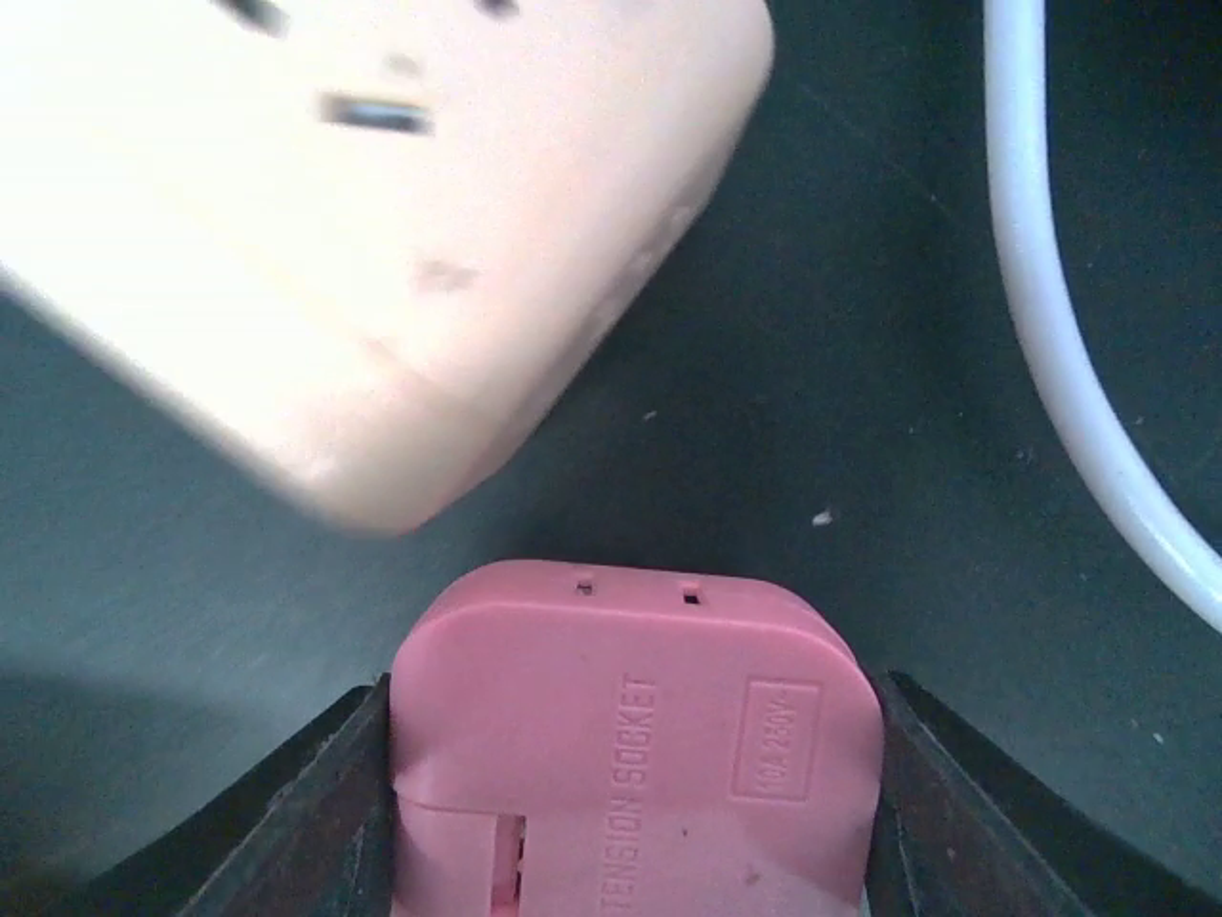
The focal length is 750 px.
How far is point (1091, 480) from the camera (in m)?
0.101
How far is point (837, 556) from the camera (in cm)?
11.8
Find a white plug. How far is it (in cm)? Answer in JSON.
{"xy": [350, 228], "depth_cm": 5.8}
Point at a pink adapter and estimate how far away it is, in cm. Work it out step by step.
Pixel: (642, 744)
Endpoints: (392, 739), (881, 739)
Apparent span = 881 - 392 = 489 px
Real span ≈ 5.4 cm
Depth = focal length × real span / apparent span = 750 × 5.4 / 489 = 8.3 cm
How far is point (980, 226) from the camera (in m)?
0.113
